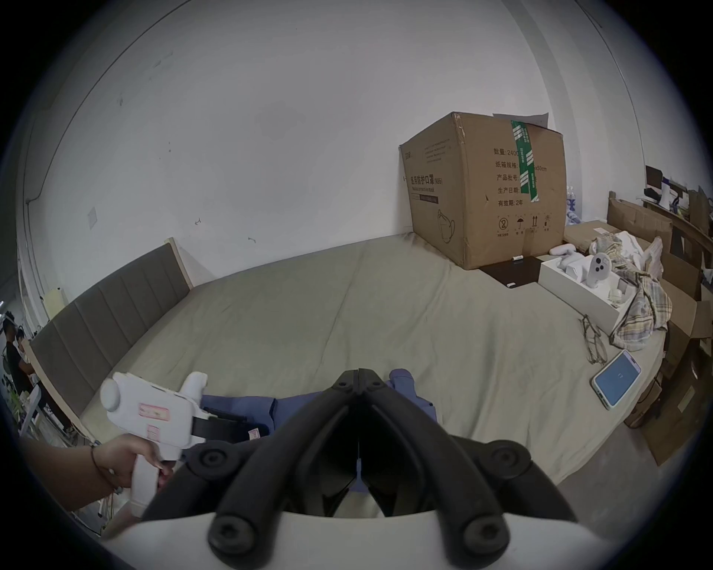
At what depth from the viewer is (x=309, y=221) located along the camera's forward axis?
111.2cm

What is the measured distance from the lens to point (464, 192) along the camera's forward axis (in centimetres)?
52.9

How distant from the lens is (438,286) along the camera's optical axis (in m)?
0.57

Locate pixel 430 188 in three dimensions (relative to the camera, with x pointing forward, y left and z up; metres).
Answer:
(0.763, -0.300, 0.393)

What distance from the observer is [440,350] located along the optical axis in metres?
0.36

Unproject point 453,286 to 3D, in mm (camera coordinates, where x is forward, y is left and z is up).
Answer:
(554, -274, -2)

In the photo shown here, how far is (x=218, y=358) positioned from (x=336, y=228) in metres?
0.89

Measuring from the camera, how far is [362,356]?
39.5 cm

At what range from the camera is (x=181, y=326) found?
2.179 ft

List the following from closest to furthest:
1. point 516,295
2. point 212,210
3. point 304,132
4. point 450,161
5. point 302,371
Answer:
point 302,371
point 516,295
point 450,161
point 304,132
point 212,210

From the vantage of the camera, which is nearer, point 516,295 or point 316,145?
point 516,295

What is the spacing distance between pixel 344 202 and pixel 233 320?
2.655 ft

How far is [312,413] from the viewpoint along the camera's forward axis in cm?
7.0

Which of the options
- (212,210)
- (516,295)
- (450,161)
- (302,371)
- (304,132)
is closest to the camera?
(302,371)

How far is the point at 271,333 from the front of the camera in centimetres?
51.9

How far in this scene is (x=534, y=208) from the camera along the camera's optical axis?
53.1 cm

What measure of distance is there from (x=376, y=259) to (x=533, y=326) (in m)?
0.62

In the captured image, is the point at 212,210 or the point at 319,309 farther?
the point at 212,210

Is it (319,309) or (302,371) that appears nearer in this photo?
(302,371)

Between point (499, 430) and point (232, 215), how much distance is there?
138.6cm

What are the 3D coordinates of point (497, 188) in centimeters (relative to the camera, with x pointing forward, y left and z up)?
(50.8, -43.5, 29.8)

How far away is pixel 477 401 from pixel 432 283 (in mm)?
389

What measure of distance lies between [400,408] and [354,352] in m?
0.35
